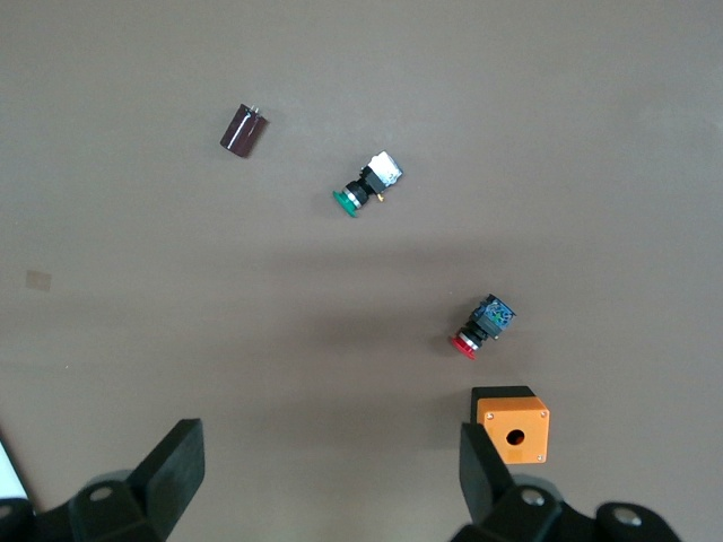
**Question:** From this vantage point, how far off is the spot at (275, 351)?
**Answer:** The spot at (275, 351) is at a depth of 556 millimeters.

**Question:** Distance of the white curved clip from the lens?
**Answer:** There isn't a white curved clip in this view.

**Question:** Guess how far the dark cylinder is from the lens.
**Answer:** From the viewpoint of this photo, the dark cylinder is 476 millimeters away.

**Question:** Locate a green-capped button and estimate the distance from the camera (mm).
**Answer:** (368, 185), 490 millimeters

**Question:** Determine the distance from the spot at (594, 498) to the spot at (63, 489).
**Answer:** As the crow flies, the spot at (594, 498) to the spot at (63, 489) is 734 millimeters.

